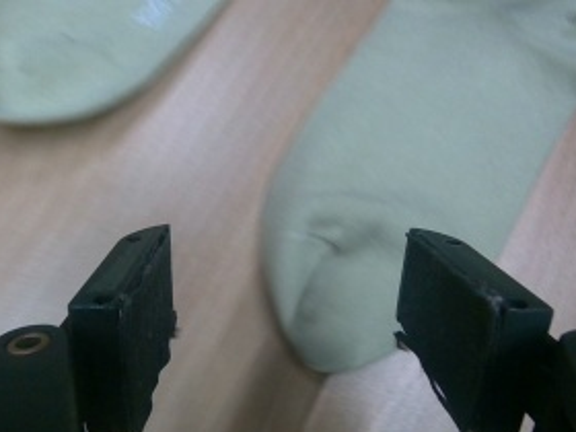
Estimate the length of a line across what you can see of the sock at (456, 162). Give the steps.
Real size ≈ 7.6 cm
Edges: (338, 78), (520, 209)
Size in the image = √((520 - 338)² + (209 - 78)²) = 224 px
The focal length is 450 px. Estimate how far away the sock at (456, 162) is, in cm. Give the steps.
Depth = focal length × real size / size in the image = 450 × 7.6 / 224 = 15.3 cm
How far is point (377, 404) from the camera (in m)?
0.129
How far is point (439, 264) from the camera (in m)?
0.088
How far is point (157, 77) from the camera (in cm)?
16.0
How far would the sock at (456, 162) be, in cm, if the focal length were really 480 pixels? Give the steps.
Depth = focal length × real size / size in the image = 480 × 7.6 / 224 = 16.3 cm
